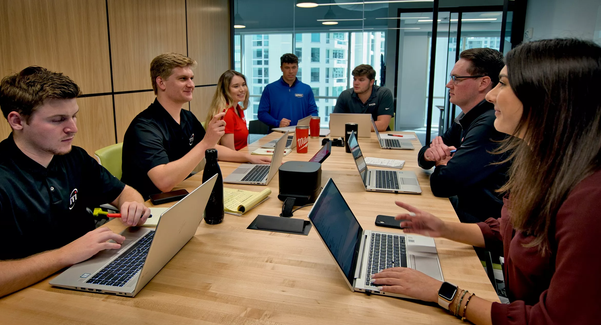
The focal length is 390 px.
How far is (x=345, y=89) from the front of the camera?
458 cm

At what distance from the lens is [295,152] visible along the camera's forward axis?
300cm

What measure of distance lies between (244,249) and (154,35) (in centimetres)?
323

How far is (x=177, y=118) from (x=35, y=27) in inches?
44.8

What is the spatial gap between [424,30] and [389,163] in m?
3.77

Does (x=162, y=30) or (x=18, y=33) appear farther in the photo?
(x=162, y=30)

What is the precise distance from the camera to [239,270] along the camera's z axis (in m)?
1.17

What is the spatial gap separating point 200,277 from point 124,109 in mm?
2757

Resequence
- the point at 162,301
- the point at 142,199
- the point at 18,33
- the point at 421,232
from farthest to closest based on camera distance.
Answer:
the point at 18,33
the point at 142,199
the point at 421,232
the point at 162,301

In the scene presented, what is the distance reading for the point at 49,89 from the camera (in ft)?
4.33

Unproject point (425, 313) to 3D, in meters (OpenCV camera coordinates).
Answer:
(0.31, 0.38, 0.98)

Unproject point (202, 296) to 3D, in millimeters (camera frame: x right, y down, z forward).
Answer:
(-260, 355, 1034)

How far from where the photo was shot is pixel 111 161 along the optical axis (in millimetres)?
2301

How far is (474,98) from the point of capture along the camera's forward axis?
217 cm

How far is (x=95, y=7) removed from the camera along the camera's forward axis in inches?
119

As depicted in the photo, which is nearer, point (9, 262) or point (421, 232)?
point (9, 262)

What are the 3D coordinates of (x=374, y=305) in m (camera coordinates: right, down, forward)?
(0.19, 0.37, 1.01)

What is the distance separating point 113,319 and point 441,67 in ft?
18.3

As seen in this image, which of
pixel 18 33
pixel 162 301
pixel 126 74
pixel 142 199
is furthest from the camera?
pixel 126 74

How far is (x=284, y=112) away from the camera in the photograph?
186 inches

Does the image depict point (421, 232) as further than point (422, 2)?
No

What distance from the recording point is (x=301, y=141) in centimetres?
293

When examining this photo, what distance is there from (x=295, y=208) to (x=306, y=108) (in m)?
3.21
